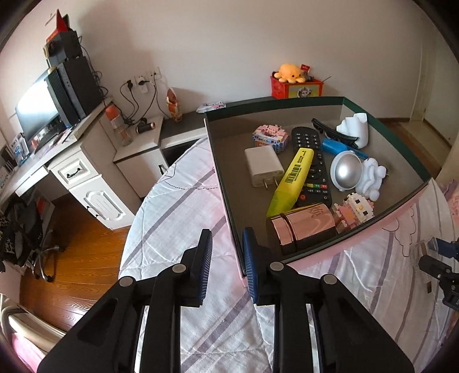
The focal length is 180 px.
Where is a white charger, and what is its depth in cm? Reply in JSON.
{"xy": [262, 165], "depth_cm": 20.2}
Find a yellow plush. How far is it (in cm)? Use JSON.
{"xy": [289, 73], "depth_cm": 86.7}
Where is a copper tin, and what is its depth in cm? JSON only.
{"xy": [301, 229], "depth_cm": 12.2}
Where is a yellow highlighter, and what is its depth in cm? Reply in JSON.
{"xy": [293, 178], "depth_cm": 18.0}
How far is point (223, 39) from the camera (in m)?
0.801
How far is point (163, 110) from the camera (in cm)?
107.5
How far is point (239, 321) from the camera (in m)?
0.120
